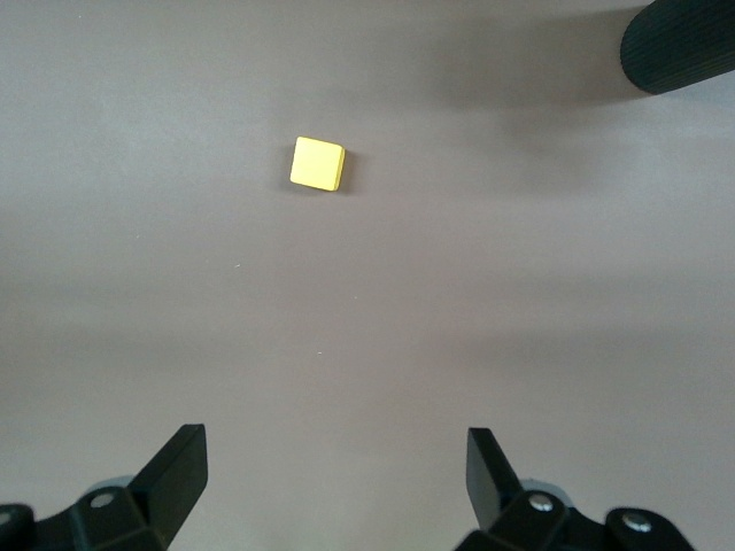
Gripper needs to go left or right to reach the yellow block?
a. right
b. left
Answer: b. left
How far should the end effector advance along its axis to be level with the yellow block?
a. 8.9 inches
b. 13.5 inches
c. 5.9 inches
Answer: b. 13.5 inches
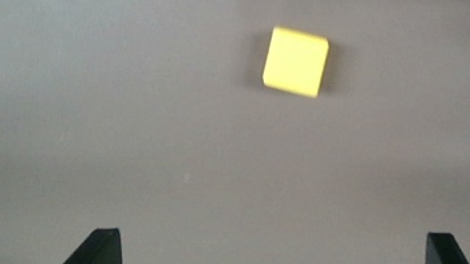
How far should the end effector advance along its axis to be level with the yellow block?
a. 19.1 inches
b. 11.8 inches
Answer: b. 11.8 inches
